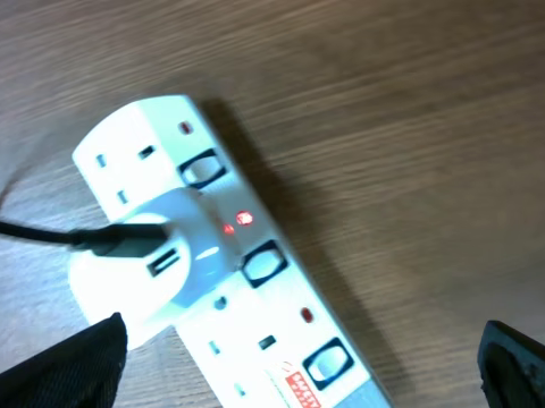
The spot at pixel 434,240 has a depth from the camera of 0.18 m.
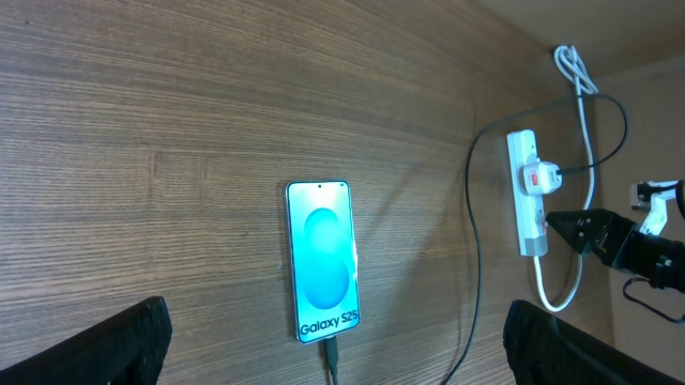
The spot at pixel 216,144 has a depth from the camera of 0.28 m.
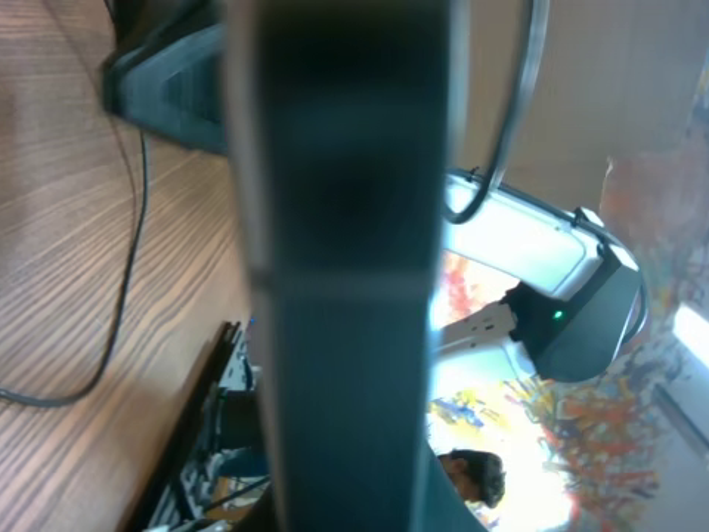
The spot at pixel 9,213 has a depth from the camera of 0.27 m.
